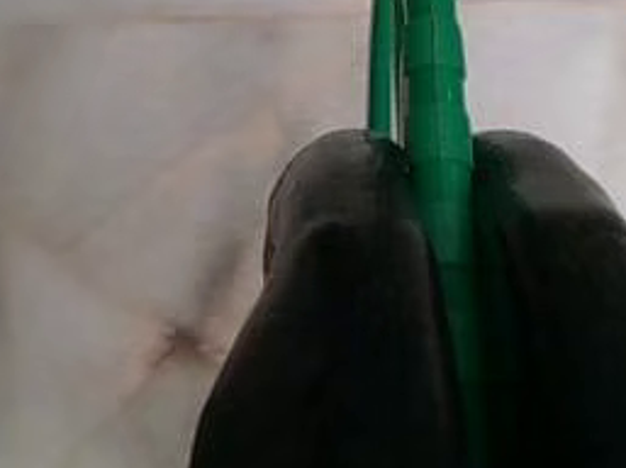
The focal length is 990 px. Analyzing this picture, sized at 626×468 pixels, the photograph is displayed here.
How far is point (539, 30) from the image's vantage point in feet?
2.202

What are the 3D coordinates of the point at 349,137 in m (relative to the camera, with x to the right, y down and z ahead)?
(0.003, -0.009, 0.090)

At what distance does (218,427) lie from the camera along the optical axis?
0.210ft

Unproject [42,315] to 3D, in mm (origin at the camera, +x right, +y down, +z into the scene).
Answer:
(-185, 55, 676)

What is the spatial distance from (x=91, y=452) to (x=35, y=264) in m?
0.133

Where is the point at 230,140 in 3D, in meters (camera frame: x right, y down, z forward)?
(-0.057, -0.064, 0.672)

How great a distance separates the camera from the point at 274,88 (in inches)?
26.37

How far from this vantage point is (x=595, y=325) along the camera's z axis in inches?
2.55

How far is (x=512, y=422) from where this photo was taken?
0.068 m

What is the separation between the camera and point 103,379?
68.0 cm

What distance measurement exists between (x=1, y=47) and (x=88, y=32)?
6.3 centimetres

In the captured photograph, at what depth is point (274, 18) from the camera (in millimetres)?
665

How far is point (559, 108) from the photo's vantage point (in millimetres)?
677

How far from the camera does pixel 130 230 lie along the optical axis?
2.212 ft
